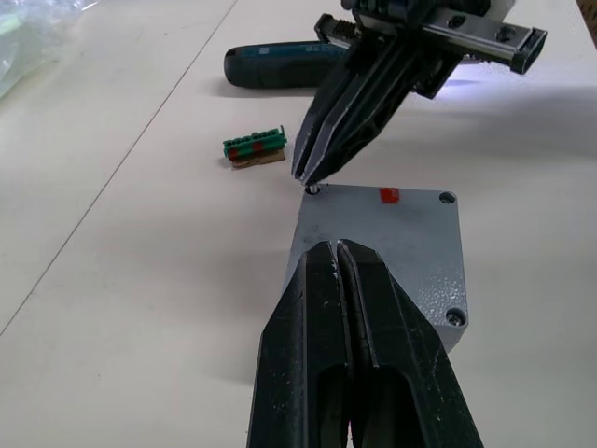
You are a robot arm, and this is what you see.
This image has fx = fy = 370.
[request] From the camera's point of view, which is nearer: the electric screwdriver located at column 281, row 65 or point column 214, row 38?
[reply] The electric screwdriver located at column 281, row 65 is the nearer one.
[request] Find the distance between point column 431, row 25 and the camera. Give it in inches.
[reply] I'd estimate 5.7 in.
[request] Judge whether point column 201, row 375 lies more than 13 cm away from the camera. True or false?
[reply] True.
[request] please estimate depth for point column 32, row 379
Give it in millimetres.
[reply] It's roughly 205 mm from the lens.
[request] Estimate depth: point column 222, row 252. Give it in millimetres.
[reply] The depth is 244 mm.
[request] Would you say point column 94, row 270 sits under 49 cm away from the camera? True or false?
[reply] True.
